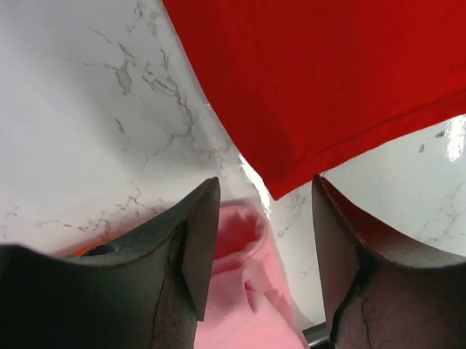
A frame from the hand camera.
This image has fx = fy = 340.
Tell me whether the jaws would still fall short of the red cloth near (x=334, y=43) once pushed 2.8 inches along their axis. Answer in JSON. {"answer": false}
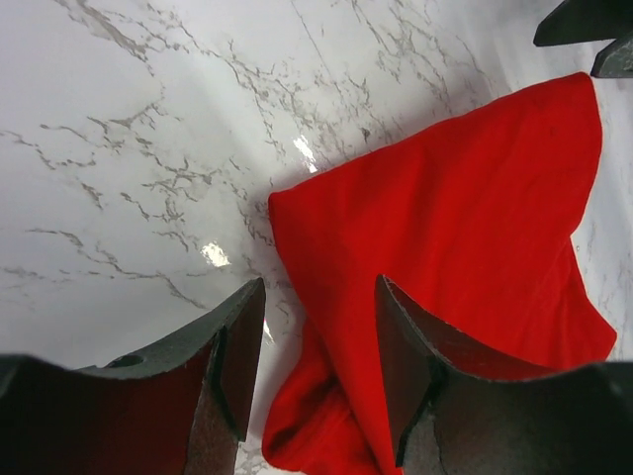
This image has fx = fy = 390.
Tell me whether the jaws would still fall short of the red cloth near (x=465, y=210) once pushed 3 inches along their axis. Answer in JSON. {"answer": false}
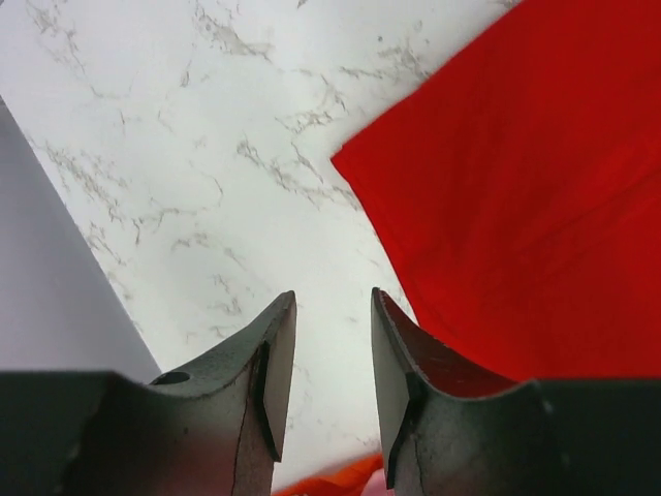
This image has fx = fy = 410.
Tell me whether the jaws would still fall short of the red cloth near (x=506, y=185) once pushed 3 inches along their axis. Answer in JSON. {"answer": true}
